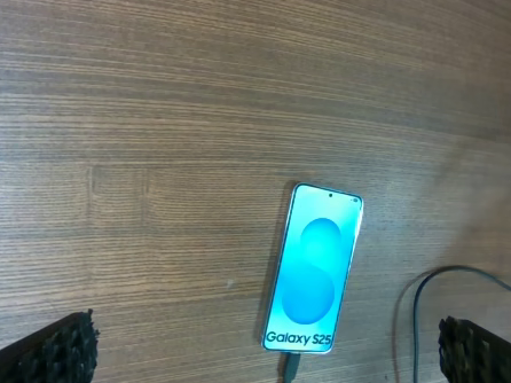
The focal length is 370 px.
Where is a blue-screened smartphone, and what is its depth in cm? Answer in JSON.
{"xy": [324, 215], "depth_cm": 32.4}
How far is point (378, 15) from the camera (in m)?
0.337
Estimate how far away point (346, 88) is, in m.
0.331
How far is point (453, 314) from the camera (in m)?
0.409
